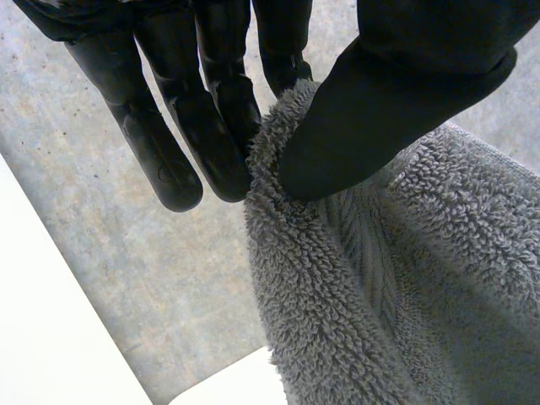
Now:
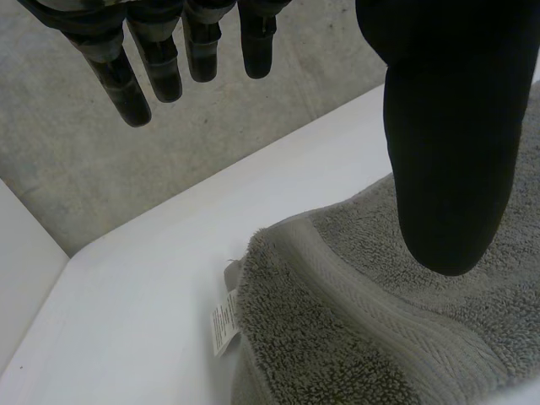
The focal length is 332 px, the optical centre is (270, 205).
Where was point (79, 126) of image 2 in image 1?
[181, 291]
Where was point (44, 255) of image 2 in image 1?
out of view
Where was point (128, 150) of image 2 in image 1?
[219, 310]
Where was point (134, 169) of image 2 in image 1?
[222, 327]
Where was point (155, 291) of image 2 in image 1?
out of view
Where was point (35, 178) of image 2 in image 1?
[138, 337]
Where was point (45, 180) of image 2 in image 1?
[147, 339]
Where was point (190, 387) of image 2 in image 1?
out of view
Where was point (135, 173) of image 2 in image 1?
[222, 330]
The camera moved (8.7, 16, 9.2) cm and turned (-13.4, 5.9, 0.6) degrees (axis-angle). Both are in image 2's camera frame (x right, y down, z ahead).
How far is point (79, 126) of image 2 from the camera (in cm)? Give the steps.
Same point in image 1: (181, 291)
Lens distortion: small
Corrected for the turn = (181, 291) rotated by (13.4, -5.9, -0.6) degrees = (147, 214)
Shift in y = 214 − 126 = 88 px
Pixels from centre = 214 − 205 = 9 px
Depth = (focal length × move down − pixels from centre × move ahead) / shift = (332 × 16 − 9 × 9.2) / 88 = (5312 − 82.8) / 88 = 5229.2 / 88 = 59.4 cm
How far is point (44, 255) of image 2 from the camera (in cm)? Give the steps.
Same point in image 1: out of view, so can't triangulate
Depth by eye ≈ 55.3 cm
